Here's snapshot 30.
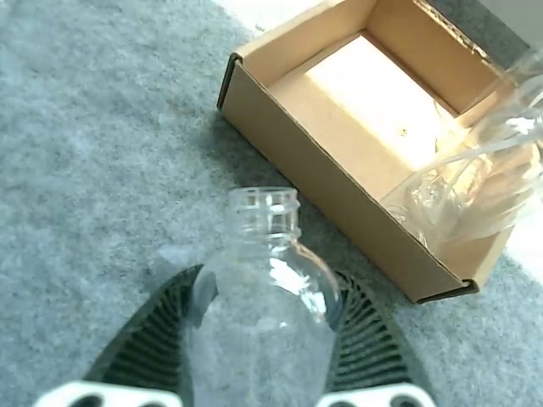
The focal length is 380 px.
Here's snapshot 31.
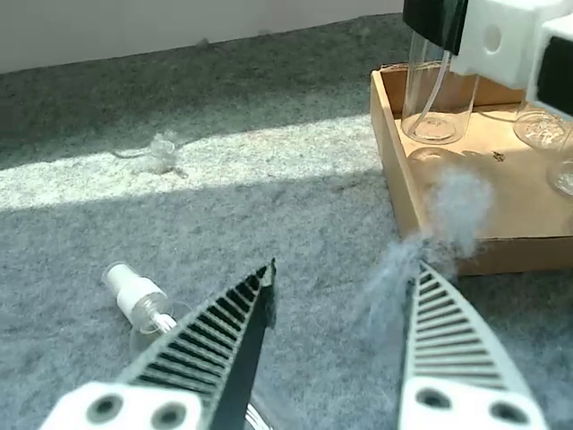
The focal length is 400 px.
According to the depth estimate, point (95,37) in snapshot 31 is 40.4 cm from the camera.
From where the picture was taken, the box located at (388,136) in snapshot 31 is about 26.0 cm away.
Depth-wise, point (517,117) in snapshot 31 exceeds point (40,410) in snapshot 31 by 9.3 cm.
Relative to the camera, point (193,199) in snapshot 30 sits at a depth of 18.4 cm.
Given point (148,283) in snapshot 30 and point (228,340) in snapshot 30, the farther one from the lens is point (148,283) in snapshot 30.
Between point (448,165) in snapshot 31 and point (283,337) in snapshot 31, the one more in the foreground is point (283,337) in snapshot 31.
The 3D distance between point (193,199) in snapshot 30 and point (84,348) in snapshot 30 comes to 7.6 cm.
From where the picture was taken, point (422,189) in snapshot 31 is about 27.7 cm away.
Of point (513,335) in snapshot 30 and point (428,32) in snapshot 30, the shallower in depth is point (513,335) in snapshot 30.
